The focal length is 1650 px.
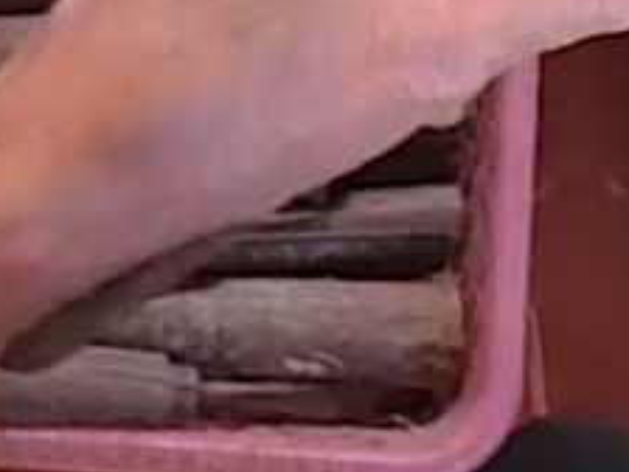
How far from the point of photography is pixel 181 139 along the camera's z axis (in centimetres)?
25.9

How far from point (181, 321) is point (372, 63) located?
0.876 ft

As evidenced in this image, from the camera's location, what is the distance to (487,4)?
0.272 metres

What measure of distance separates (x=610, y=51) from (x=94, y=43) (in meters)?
0.374

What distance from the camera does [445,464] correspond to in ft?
1.665

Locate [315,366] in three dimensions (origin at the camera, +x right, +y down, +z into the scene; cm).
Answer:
(0.1, 4.1, 53.1)

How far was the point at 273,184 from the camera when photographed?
10.47 inches

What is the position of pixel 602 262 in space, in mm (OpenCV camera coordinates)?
(105, 10, 601)

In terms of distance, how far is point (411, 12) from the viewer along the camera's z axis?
269 millimetres

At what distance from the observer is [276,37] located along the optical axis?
260mm

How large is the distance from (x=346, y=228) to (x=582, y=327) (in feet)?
0.348

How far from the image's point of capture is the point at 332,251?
54.6cm

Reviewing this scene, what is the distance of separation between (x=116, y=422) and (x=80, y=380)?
0.017 m

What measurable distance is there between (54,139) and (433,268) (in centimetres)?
30.1

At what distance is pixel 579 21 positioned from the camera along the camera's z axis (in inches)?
10.85

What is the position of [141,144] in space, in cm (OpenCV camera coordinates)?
(-2.7, -1.4, 26.0)

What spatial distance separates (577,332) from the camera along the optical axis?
59.6cm
